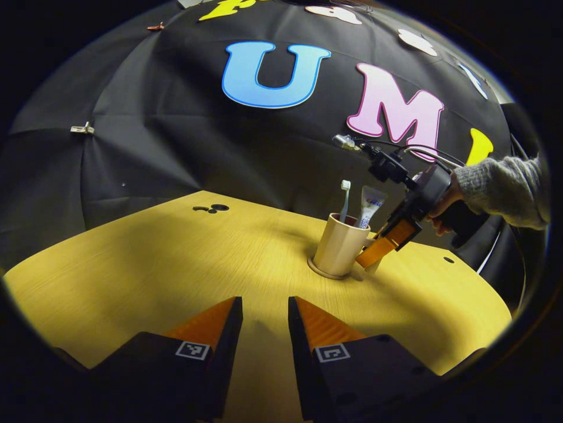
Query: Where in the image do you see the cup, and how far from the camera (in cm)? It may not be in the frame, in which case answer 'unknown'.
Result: (338,252), 30.3 cm
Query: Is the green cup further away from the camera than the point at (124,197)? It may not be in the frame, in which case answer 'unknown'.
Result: unknown
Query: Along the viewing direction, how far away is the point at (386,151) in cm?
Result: approx. 48.7 cm
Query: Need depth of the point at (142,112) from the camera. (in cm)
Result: approx. 43.6 cm
